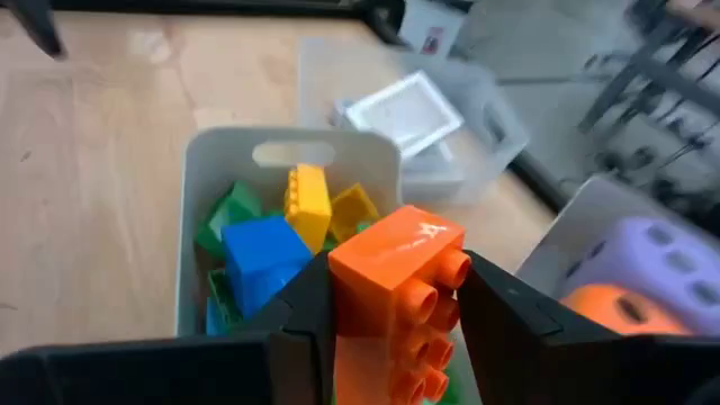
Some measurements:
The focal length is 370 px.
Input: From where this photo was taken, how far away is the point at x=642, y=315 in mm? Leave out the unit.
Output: 193
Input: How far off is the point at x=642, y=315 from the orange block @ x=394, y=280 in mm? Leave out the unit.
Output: 190
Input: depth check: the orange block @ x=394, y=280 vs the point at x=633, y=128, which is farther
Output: point at x=633, y=128
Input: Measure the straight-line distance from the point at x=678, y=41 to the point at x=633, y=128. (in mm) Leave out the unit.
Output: 538
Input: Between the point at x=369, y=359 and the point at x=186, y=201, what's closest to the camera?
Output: point at x=369, y=359
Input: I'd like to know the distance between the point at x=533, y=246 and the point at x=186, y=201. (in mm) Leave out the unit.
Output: 291
